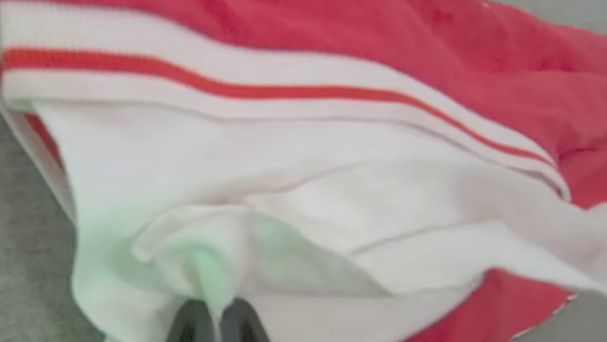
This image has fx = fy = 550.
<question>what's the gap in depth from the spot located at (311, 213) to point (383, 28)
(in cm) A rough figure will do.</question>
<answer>about 6 cm</answer>
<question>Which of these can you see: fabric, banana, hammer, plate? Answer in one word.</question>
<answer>Fabric</answer>
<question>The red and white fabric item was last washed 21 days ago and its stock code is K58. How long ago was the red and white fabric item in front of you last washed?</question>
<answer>21 days ago</answer>
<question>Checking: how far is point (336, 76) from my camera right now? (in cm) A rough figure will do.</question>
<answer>about 17 cm</answer>
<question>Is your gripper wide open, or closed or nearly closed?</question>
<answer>Closed or nearly closed</answer>
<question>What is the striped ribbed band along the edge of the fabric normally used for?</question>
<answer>It finishes the edge of a garment and helps it fit snugly.</answer>
